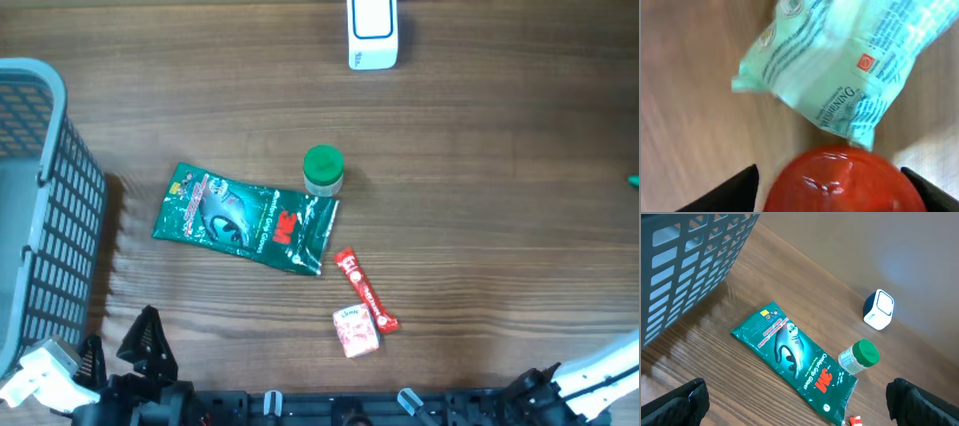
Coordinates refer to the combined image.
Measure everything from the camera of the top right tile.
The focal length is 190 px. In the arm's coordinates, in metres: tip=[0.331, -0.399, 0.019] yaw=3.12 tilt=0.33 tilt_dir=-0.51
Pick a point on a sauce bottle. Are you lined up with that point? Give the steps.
Sauce bottle: at (838, 183)
Where the gripper would land: (827, 175)
Error right in the image ~ 0.009 m
Error up in the image ~ 0.007 m, ignoring height (the point only appears below the landing spot because of the viewpoint)
Image right, in the arm's axes = (cos(yaw), sin(yaw)) = (cos(3.12), sin(3.12)) = (-1.000, 0.022)
Image up, in the arm's axes = (-sin(yaw), cos(yaw)) = (-0.022, -1.000)
Move = error right * image right + error up * image up = 0.009 * (-1.000, 0.022) + 0.007 * (-0.022, -1.000) = (-0.009, -0.007) m
New position = tip + move = (0.331, -0.399) + (-0.009, -0.007) = (0.322, -0.406) m
Length of the move = sqrt((-0.009)**2 + (-0.007)**2) = 0.011 m
Lined up (within 0.02 m)? 0.011 < 0.02, so yes
